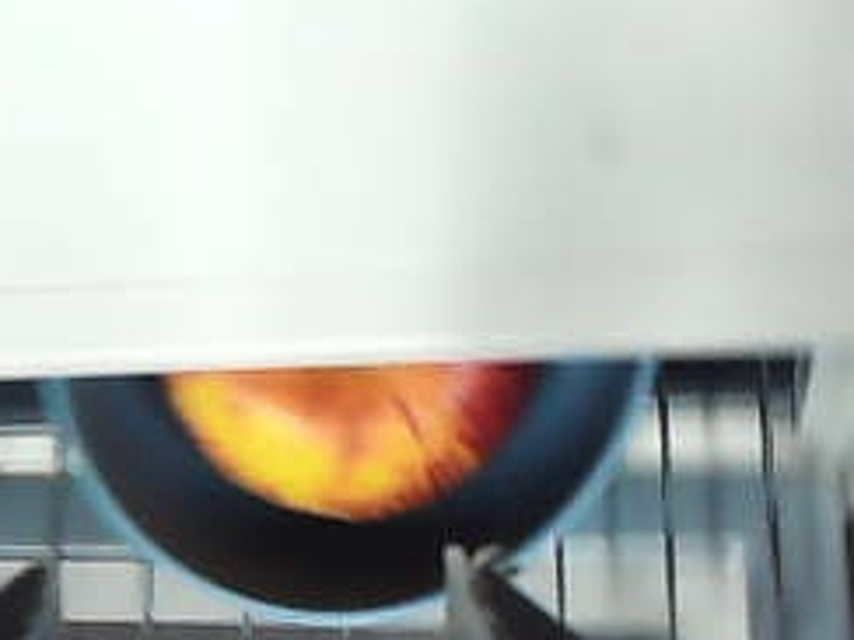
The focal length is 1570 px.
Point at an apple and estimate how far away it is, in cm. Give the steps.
Pixel: (344, 431)
Edge pixels: (197, 442), (495, 442)
Size in the image = 495 - 197 = 298 px
Physical size ≈ 5.6 cm
Distance from the camera = focal length × physical size / size in the image = 1570 × 5.6 / 298 = 29.5 cm
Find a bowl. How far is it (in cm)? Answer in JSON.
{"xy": [330, 564], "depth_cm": 30.1}
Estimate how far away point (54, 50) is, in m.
0.25
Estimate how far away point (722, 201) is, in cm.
21.3
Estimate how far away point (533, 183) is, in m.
0.22
